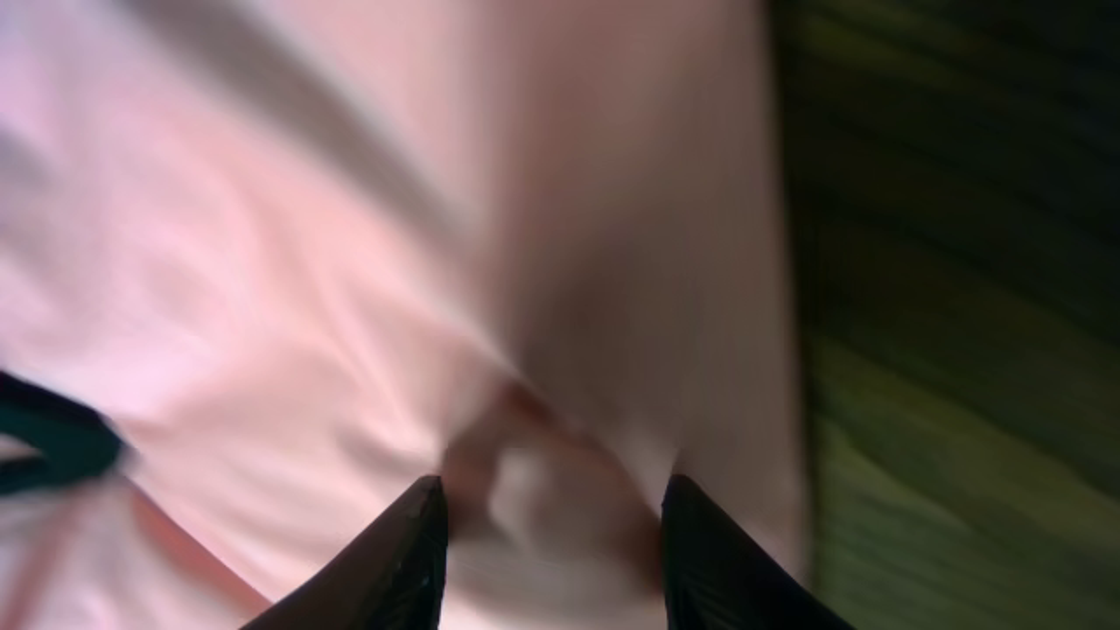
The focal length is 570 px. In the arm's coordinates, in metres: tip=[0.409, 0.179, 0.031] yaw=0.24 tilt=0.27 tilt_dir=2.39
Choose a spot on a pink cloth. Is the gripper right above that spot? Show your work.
Pink cloth: at (368, 209)
Spot straight below the gripper: (580, 427)
Gap right in the picture ~ -0.049 m
Gap up in the picture ~ 0.050 m
Picture right, in the arm's axes = (cos(yaw), sin(yaw)) = (cos(0.24), sin(0.24)) = (0.971, 0.238)
Picture up, in the arm's axes = (-sin(yaw), cos(yaw)) = (-0.238, 0.971)
Move = gap right * picture right + gap up * picture up = -0.049 * (0.971, 0.238) + 0.050 * (-0.238, 0.971) = (-0.059, 0.037) m
Target = tip + move = (0.409, 0.179) + (-0.059, 0.037) = (0.350, 0.216) m
Length of the move = sqrt((-0.059)**2 + 0.037**2) = 0.070 m
Lined up (within 0.02 m)? 0.070 >= 0.02, so no
